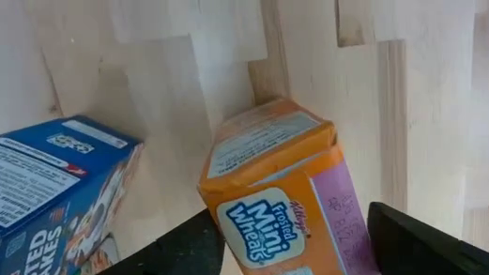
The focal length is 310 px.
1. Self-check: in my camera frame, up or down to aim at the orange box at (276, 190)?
Up.
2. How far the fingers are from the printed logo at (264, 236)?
3 cm.
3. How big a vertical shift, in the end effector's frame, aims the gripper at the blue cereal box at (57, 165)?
1 cm up.
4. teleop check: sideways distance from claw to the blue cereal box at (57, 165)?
10 cm left.
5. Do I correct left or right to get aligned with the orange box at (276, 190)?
Left.
